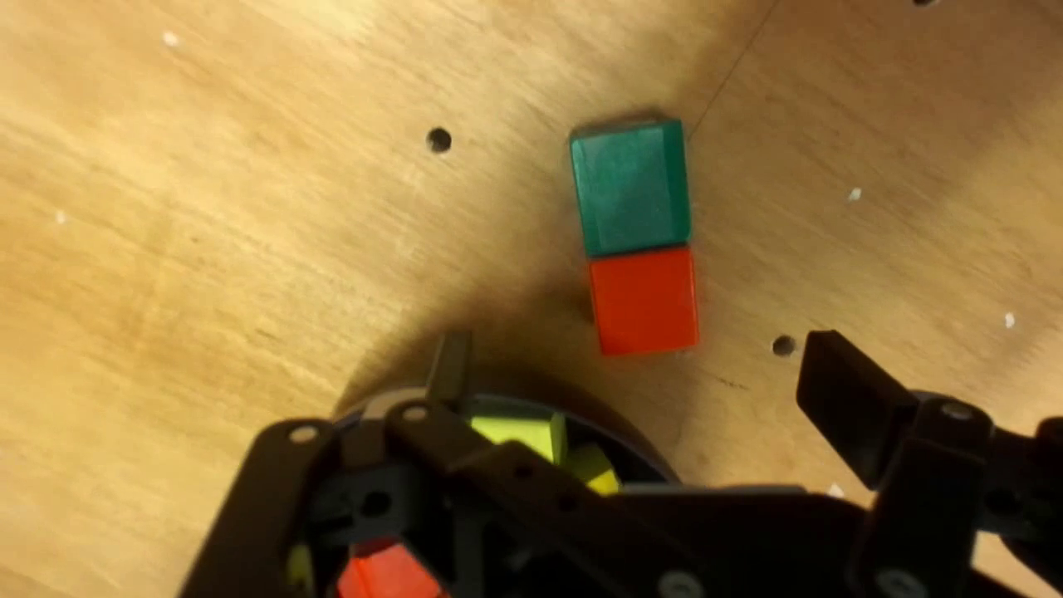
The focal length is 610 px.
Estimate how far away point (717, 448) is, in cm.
26.6
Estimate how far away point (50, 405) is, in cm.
27.7
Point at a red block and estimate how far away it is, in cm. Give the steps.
Location: (645, 300)
Edges: (593, 307), (695, 297)
Size in the image = sqrt((695 - 593)^2 + (307 - 297)^2) = 102 px
True size ≈ 3.6 cm
Depth = focal length * true size / size in the image = 610 * 3.6 / 102 = 21.5 cm
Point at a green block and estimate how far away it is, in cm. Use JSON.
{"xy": [633, 188], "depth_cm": 20.3}
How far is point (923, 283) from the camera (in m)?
0.237
